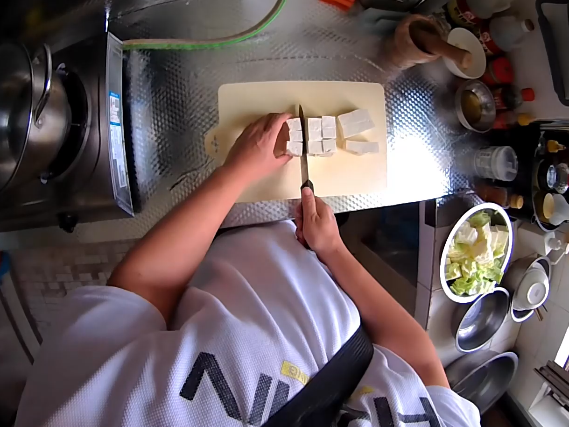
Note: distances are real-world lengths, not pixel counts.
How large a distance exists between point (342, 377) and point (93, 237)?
4.607 feet

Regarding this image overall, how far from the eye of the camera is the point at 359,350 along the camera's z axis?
283 mm

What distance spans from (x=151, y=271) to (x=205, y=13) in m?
0.52

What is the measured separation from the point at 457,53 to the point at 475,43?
9.20 inches

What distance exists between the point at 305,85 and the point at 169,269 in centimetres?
43.3

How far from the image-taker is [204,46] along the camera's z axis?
491 mm

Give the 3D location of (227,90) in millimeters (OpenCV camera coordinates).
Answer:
(-115, -244, 526)

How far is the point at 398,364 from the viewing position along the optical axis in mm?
269

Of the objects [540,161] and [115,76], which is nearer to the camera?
[115,76]

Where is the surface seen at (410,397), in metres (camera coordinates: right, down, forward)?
(0.112, 0.166, 0.202)

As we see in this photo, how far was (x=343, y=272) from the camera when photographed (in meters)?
0.43

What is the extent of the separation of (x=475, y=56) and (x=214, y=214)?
68.5cm

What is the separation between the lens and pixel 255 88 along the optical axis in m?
0.53

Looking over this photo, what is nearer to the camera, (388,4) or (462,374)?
(388,4)

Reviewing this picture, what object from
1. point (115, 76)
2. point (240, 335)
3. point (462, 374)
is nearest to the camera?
point (240, 335)

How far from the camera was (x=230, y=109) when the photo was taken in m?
0.53

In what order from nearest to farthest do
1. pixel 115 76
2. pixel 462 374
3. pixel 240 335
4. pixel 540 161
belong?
pixel 240 335 → pixel 115 76 → pixel 540 161 → pixel 462 374

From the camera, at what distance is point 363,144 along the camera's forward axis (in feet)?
1.79

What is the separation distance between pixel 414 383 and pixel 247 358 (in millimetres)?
163

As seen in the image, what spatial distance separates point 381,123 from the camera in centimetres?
56.5

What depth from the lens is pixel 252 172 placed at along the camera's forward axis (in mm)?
461

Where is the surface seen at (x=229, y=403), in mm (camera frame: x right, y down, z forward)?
(-37, 128, 161)
